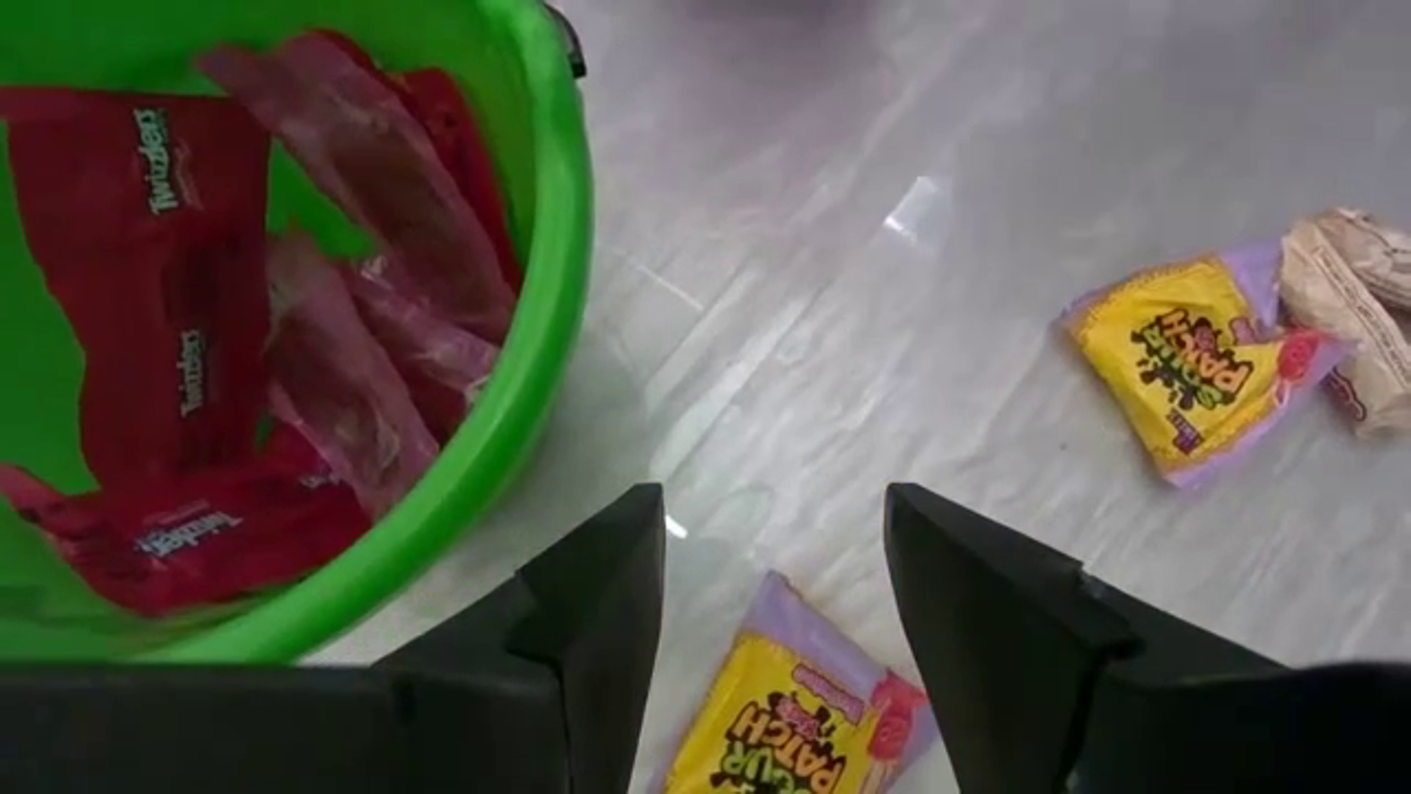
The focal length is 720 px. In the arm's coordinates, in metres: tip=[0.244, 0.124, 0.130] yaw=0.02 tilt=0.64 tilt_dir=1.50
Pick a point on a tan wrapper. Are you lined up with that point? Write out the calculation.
Tan wrapper: pixel (1330, 301)
Spot straight below the gripper: (716, 578)
Offset right in the picture ≈ 0.217 m
Offset up in the picture ≈ 0.094 m
Picture right, in the arm's axes = (cos(yaw), sin(yaw)) = (cos(0.02), sin(0.02)) = (1.000, 0.020)
Picture up, in the arm's axes = (-sin(yaw), cos(yaw)) = (-0.020, 1.000)
Move = offset right × picture right + offset up × picture up = 0.217 × (1.000, 0.020) + 0.094 × (-0.020, 1.000) = (0.215, 0.098) m
New position = tip + move = (0.244, 0.124) + (0.215, 0.098) = (0.459, 0.222) m
Distance to move = √(0.215² + 0.098²) = 0.236 m
Lined up (within 0.02 m)? 0.236 ≥ 0.02, so no
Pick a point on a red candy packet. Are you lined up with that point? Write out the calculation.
Red candy packet: pixel (179, 541)
Spot straight below the gripper: (716, 578)
Offset right in the picture ≈ -0.133 m
Offset up in the picture ≈ 0.005 m
Picture right, in the arm's axes = (cos(yaw), sin(yaw)) = (cos(0.02), sin(0.02)) = (1.000, 0.020)
Picture up, in the arm's axes = (-sin(yaw), cos(yaw)) = (-0.020, 1.000)
Move = offset right × picture right + offset up × picture up = -0.133 × (1.000, 0.020) + 0.005 × (-0.020, 1.000) = (-0.133, 0.002) m
New position = tip + move = (0.244, 0.124) + (-0.133, 0.002) = (0.111, 0.126) m
Distance to move = √((-0.133)² + 0.002²) = 0.133 m
Lined up (within 0.02 m)? 0.133 ≥ 0.02, so no
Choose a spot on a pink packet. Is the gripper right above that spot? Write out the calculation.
Pink packet: pixel (340, 398)
Spot straight below the gripper: (716, 578)
Offset right in the picture ≈ -0.118 m
Offset up in the picture ≈ 0.052 m
Picture right, in the arm's axes = (cos(yaw), sin(yaw)) = (cos(0.02), sin(0.02)) = (1.000, 0.020)
Picture up, in the arm's axes = (-sin(yaw), cos(yaw)) = (-0.020, 1.000)
Move = offset right × picture right + offset up × picture up = -0.118 × (1.000, 0.020) + 0.052 × (-0.020, 1.000) = (-0.119, 0.050) m
New position = tip + move = (0.244, 0.124) + (-0.119, 0.050) = (0.125, 0.174) m
Distance to move = √((-0.119)² + 0.050²) = 0.129 m
Lined up (within 0.02 m)? 0.129 ≥ 0.02, so no
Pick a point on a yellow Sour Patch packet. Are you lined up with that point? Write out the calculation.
Yellow Sour Patch packet: pixel (1193, 353)
Spot straight below the gripper: (716, 578)
Offset right in the picture ≈ 0.169 m
Offset up in the picture ≈ 0.076 m
Picture right, in the arm's axes = (cos(yaw), sin(yaw)) = (cos(0.02), sin(0.02)) = (1.000, 0.020)
Picture up, in the arm's axes = (-sin(yaw), cos(yaw)) = (-0.020, 1.000)
Move = offset right × picture right + offset up × picture up = 0.169 × (1.000, 0.020) + 0.076 × (-0.020, 1.000) = (0.167, 0.079) m
New position = tip + move = (0.244, 0.124) + (0.167, 0.079) = (0.411, 0.203) m
Distance to move = √(0.167² + 0.079²) = 0.185 m
Lined up (within 0.02 m)? 0.185 ≥ 0.02, so no
